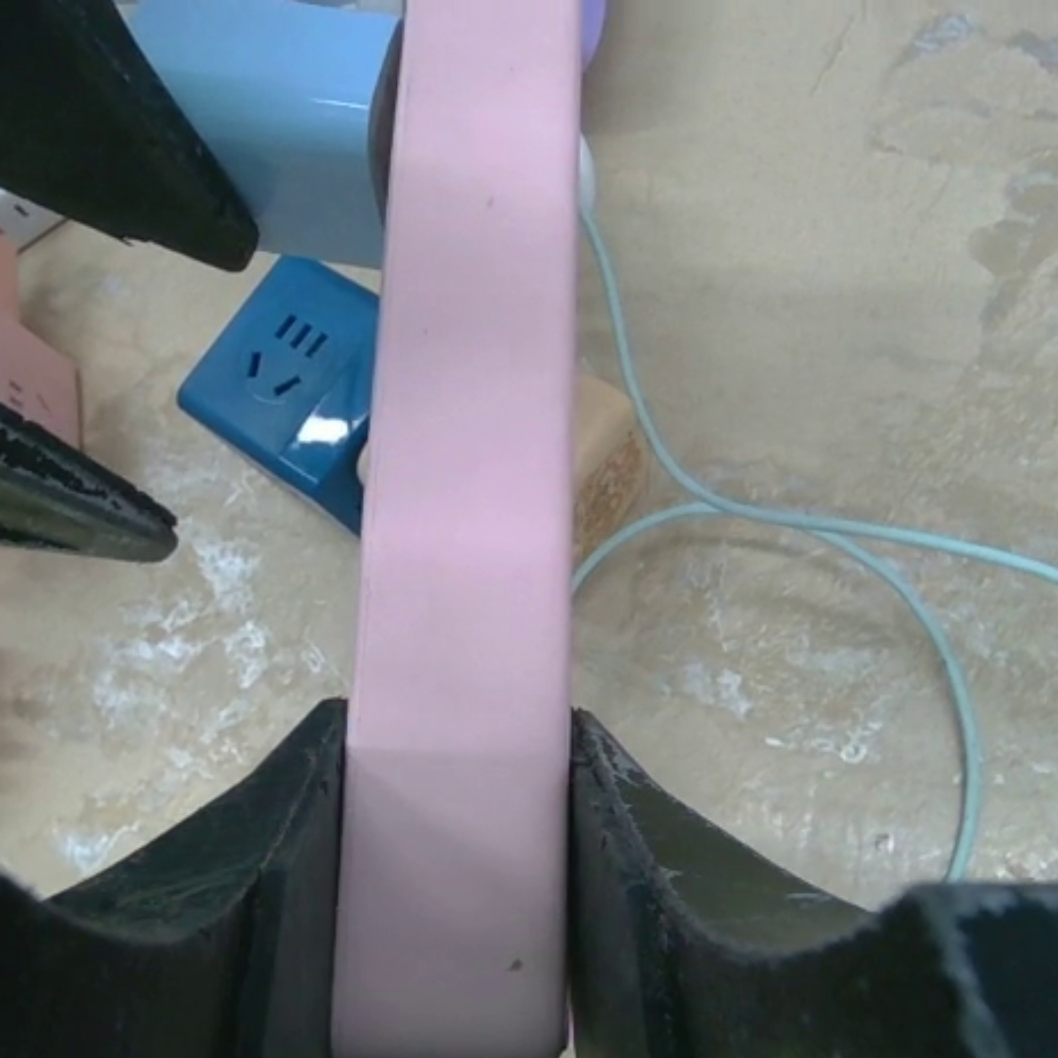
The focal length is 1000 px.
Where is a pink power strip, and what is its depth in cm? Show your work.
Position in the image: (458, 714)
Endpoints: (363, 534), (569, 537)
Size in the image = √((569 − 363)² + (537 − 534)²) = 206 px
Real size ≈ 2.6 cm
Depth = focal length × real size / size in the image = 1000 × 2.6 / 206 = 12.6 cm
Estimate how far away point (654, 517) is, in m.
0.301
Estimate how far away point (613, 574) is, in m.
0.300
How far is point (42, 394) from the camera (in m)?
0.352
